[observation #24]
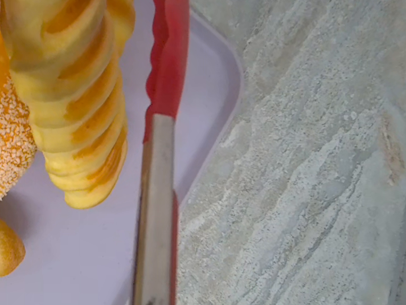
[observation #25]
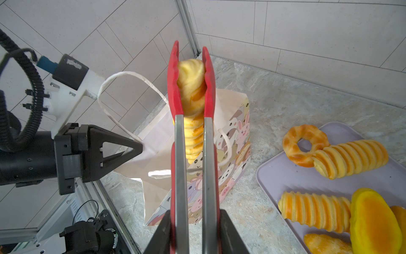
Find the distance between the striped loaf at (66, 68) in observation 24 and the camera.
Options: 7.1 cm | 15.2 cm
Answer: 15.2 cm
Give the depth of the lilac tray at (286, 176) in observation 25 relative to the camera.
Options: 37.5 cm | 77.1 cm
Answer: 37.5 cm
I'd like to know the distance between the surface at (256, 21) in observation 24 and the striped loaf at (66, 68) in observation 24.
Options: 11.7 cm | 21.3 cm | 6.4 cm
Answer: 21.3 cm
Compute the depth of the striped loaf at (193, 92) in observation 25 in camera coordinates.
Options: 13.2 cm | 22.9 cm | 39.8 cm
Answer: 13.2 cm
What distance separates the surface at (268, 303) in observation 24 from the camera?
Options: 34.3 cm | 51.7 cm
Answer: 34.3 cm
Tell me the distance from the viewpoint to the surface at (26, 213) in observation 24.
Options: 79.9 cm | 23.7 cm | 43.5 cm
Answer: 23.7 cm
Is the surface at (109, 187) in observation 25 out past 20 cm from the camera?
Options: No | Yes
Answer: Yes
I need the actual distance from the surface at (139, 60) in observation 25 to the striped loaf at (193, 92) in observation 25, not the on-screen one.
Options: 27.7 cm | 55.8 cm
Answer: 55.8 cm
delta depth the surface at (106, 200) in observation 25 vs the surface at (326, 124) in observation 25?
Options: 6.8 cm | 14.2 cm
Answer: 14.2 cm
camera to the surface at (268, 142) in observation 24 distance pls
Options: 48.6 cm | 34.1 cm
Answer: 34.1 cm
